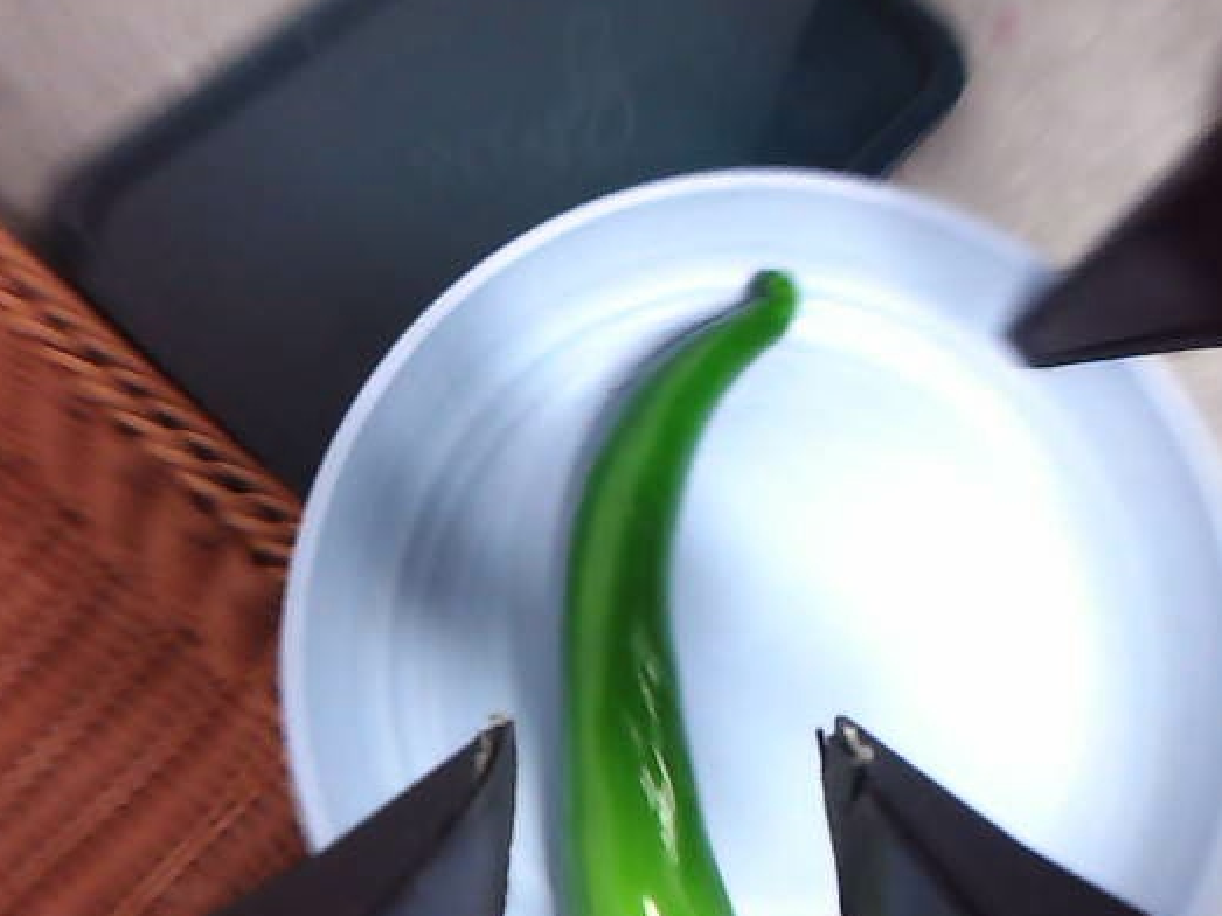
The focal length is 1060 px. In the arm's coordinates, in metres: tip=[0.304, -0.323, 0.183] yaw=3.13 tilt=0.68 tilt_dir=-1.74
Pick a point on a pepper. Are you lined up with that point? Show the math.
Pepper: at (646, 727)
Where the gripper would land if lowered vertically: (623, 803)
Error right in the image: about 0.005 m
Error up in the image: about 0.015 m
Image right, in the arm's axes = (cos(yaw), sin(yaw)) = (cos(3.13), sin(3.13)) = (-1.000, 0.012)
Image up, in the arm's axes = (-sin(yaw), cos(yaw)) = (-0.012, -1.000)
Move = error right * image right + error up * image up = 0.005 * (-1.000, 0.012) + 0.015 * (-0.012, -1.000) = (-0.005, -0.015) m
New position = tip + move = (0.304, -0.323) + (-0.005, -0.015) = (0.299, -0.338) m
Distance to move = sqrt((-0.005)^2 + (-0.015)^2) = 0.016 m
Lined up (within 0.02 m)? 0.016 < 0.02, so yes
